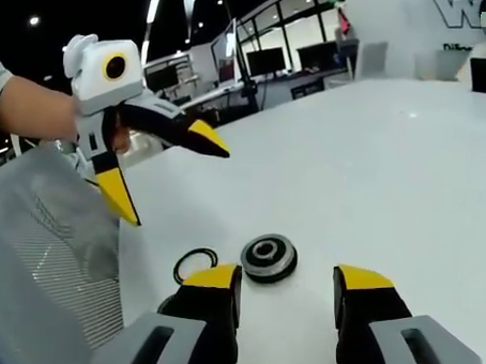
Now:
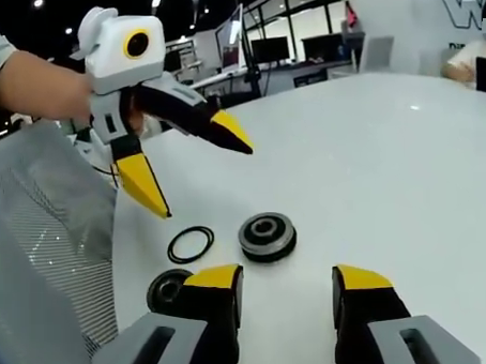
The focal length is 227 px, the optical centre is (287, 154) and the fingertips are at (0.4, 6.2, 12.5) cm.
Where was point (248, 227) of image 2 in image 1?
[250, 250]
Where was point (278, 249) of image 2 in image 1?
[279, 269]
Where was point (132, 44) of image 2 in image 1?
[110, 67]
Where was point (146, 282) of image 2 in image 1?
[155, 303]
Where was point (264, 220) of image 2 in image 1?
[265, 242]
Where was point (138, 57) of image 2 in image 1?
[117, 79]
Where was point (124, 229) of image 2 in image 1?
[130, 250]
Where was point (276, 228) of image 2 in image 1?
[277, 250]
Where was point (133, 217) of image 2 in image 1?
[137, 238]
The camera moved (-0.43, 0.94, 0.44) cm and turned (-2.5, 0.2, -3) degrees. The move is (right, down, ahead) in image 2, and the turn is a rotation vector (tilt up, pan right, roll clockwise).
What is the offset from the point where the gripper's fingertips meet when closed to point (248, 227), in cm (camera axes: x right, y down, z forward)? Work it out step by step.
Same point in image 1: (250, 250)
Lens distortion: small
Corrected for the turn = (250, 250) rotated by (2.5, -0.2, 3) degrees = (245, 237)
Disparity in y = 237 - 227 = 10 px
Pixels from centre = 237 - 154 = 83 px
Depth = (focal length * move down - pixels from centre * move ahead) / disparity = (227 * 0.94 - 83 * 0.44) / 10 = (213.38 - 36.52) / 10 = 176.86 / 10 = 17.7 cm
Right of the camera ~ -3.1 cm
Down from the camera ~ 6.0 cm
Offset = (right, down, depth) - fingertips = (-3.1, 6.0, 17.7) - (0.4, 6.2, 12.5) = (-3.5, -0.2, 5.2) cm
If I closed now, would that point be between the fingertips? no
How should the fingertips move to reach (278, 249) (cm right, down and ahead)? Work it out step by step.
Same point in image 1: (279, 269)
Lens distortion: too large to triangulate
Depth ~ 14.7 cm
Right of the camera ~ -0.7 cm
Down from the camera ~ 6.5 cm
Offset = (right, down, depth) - fingertips = (-0.7, 6.5, 14.7) - (0.4, 6.2, 12.5) = (-1.1, 0.3, 2.2) cm
If I closed now, would that point be between the fingertips? no
